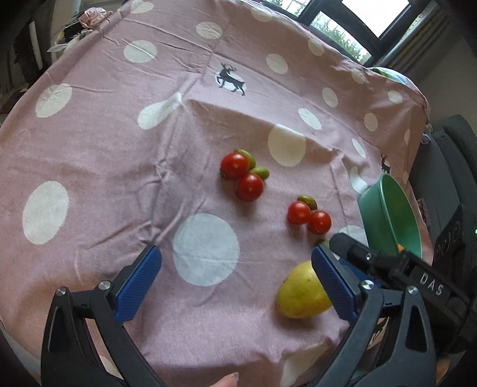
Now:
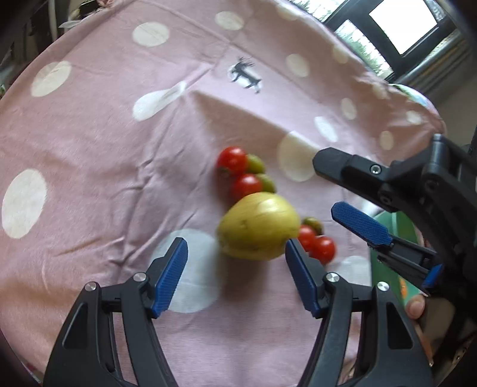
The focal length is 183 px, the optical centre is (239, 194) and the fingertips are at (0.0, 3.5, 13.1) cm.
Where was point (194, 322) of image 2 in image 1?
[215, 294]
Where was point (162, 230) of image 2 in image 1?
[180, 216]
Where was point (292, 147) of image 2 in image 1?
[279, 138]
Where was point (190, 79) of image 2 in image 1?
[184, 89]
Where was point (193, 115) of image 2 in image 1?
[192, 120]
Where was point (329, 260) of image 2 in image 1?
[326, 230]
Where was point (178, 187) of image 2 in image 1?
[188, 180]
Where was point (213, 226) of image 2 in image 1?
[222, 210]
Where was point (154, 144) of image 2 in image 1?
[164, 146]
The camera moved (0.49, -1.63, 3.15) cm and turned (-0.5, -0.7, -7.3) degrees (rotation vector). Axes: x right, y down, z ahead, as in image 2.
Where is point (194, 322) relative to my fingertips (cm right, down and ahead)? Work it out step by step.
In image 1: (215, 294)
Lens distortion: too large to triangulate
Depth ≈ 11.4 cm
Right of the camera ≈ -3.5 cm
Down from the camera ≈ 9.9 cm
Offset = (right, down, depth) − fingertips = (-3.5, 9.9, 11.4) − (0.0, 3.5, 13.1) = (-3.5, 6.4, -1.7) cm
Would the fingertips close on that exact spot? no
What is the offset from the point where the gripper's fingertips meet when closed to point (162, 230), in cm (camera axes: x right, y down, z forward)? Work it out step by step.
In image 1: (180, 216)
Lens distortion: too large to triangulate
Depth ≈ 12.9 cm
Right of the camera ≈ -5.8 cm
Down from the camera ≈ 2.7 cm
Offset = (right, down, depth) − fingertips = (-5.8, 2.7, 12.9) − (0.0, 3.5, 13.1) = (-5.8, -0.8, -0.2) cm
Would the fingertips close on that exact spot? no
